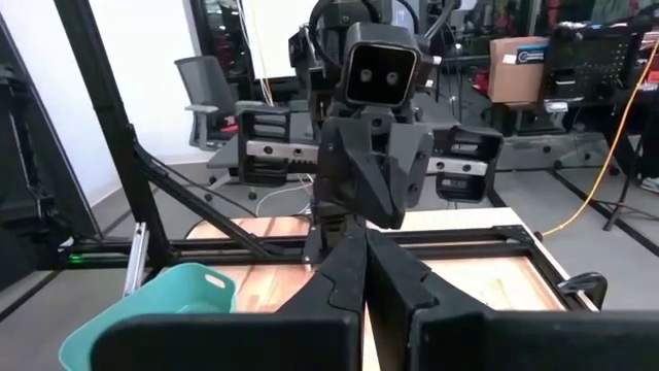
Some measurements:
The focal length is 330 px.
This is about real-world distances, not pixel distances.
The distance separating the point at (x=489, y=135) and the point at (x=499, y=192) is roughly 2698 millimetres.
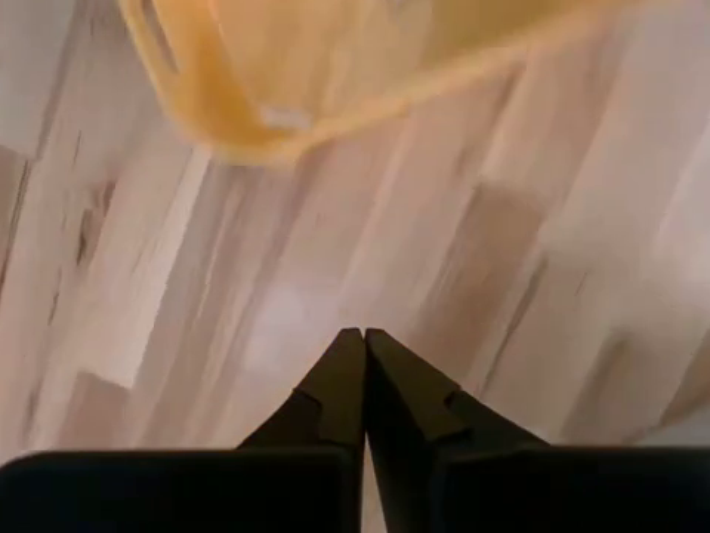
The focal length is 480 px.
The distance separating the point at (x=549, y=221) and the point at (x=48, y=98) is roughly 269 millimetres.
